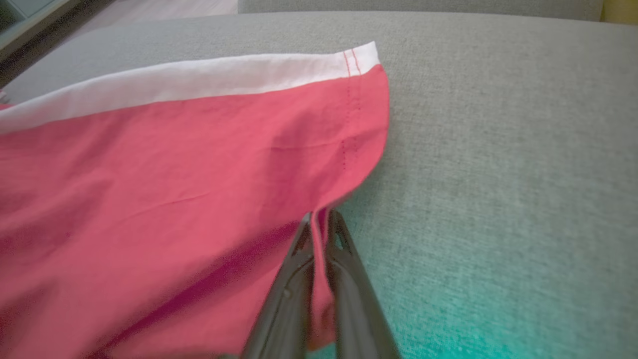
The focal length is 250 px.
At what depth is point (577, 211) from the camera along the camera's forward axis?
0.090m

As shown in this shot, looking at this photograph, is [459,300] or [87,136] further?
[87,136]

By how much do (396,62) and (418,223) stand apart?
0.371ft

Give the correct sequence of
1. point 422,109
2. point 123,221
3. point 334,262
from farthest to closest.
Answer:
point 422,109 → point 123,221 → point 334,262

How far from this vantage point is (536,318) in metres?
0.077

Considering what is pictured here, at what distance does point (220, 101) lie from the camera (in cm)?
13.6

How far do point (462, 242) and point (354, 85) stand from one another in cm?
8.8

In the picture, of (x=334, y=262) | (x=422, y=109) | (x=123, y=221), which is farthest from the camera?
(x=422, y=109)

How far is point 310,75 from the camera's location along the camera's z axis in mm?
134

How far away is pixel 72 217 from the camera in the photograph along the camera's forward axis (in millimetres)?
113

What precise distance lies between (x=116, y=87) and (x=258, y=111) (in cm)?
9.1

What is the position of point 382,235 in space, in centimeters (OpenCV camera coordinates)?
(2.5, 1.4, 9.9)

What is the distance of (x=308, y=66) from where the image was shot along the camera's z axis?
0.135 metres

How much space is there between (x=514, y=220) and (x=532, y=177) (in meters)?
0.023

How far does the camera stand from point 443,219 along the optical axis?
0.320 ft

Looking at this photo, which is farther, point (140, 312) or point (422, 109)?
point (422, 109)

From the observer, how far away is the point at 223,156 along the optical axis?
0.386 feet

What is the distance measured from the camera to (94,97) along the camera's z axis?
0.140 m

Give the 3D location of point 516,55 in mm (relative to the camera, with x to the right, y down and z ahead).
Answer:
(119, -88, 143)

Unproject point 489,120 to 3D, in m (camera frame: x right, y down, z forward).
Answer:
(0.083, -0.039, 0.118)

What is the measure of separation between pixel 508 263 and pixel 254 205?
3.75 inches

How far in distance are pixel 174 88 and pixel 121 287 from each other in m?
0.109
